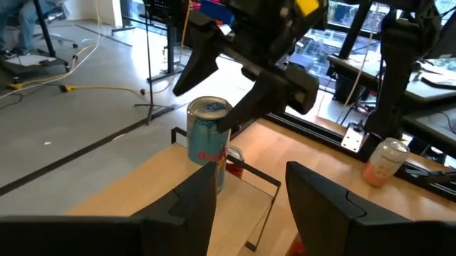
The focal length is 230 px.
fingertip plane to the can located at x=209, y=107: 16.3 centimeters
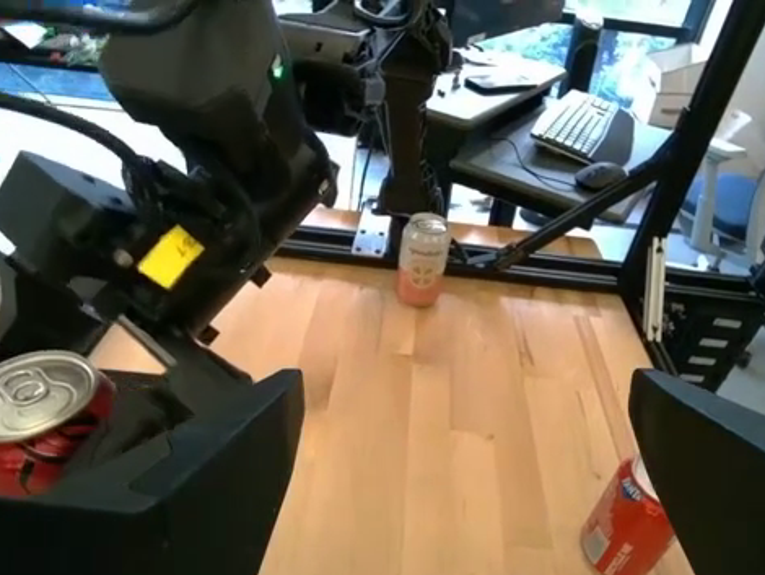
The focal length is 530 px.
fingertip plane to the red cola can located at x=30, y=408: 10.6 centimeters
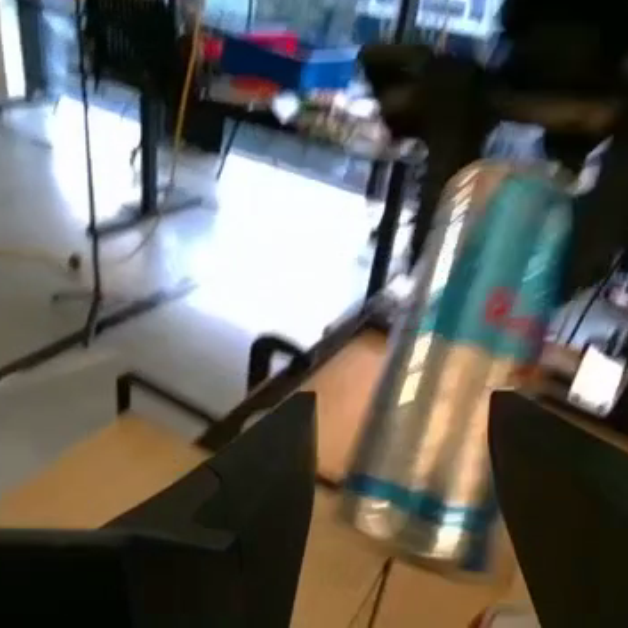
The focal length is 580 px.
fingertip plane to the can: 6.9 centimeters
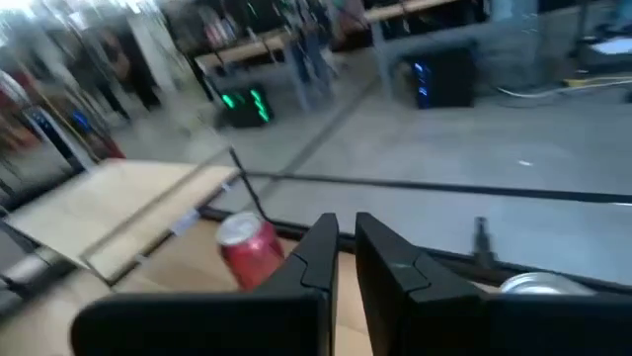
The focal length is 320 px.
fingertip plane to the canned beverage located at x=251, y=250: 19.7 centimeters
